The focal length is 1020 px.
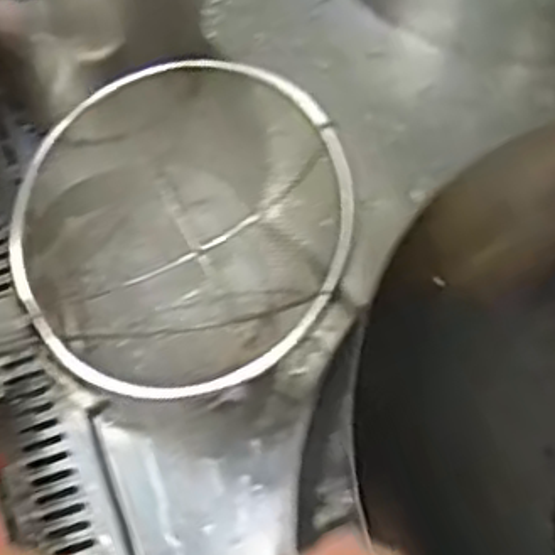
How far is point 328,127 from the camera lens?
2.196 feet

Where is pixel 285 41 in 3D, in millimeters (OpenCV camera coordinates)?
(7, -199, 852)

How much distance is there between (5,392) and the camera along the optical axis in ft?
2.32

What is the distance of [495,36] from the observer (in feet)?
2.88

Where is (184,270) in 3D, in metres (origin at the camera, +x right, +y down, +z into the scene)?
(-0.067, -0.005, 0.731)

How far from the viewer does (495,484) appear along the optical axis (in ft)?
1.66

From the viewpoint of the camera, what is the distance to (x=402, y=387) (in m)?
0.48

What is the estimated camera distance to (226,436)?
2.333ft

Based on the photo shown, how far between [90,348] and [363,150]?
0.895 feet

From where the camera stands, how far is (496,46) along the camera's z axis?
888 mm

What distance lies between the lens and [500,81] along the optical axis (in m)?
0.91

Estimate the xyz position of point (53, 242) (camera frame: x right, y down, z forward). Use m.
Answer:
(-0.170, -0.027, 0.758)

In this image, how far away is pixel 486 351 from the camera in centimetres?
51.1

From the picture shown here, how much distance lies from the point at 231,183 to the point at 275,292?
0.293 ft

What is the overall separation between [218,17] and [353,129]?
0.15 m

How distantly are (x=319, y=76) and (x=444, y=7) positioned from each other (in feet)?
0.41

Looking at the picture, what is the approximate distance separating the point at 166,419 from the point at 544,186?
0.30m

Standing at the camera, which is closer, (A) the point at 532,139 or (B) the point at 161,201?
(A) the point at 532,139

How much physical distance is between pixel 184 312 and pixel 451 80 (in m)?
0.35
